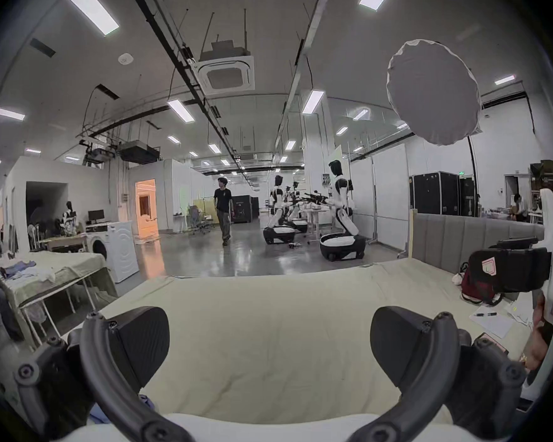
Question: Is the gap between the camera and the point at (323, 164) smaller than 3 m?
Answer: no

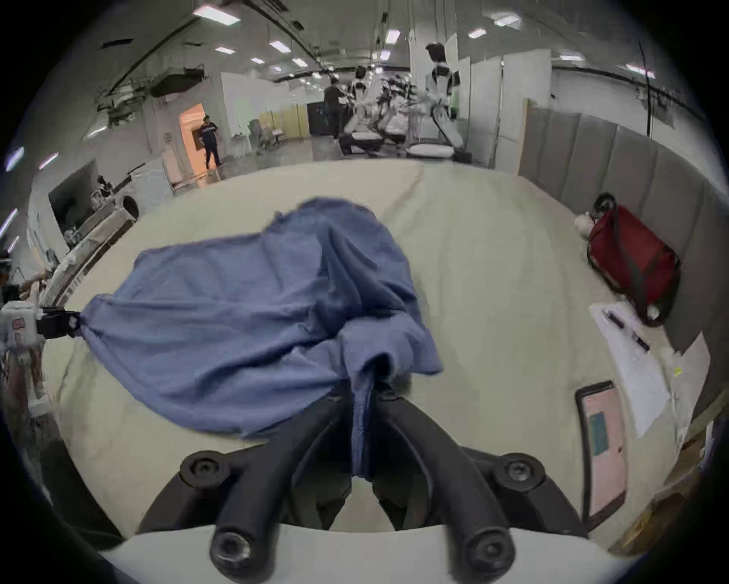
Question: Is the gap between the camera and the point at (525, 184) smaller than 0.37 m?
Answer: no

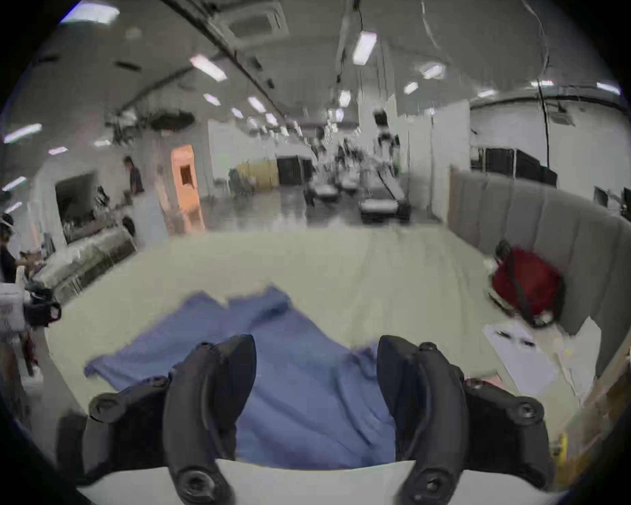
Question: Is the gap between the camera and the point at (433, 340) smaller than 0.84 m?
Answer: yes

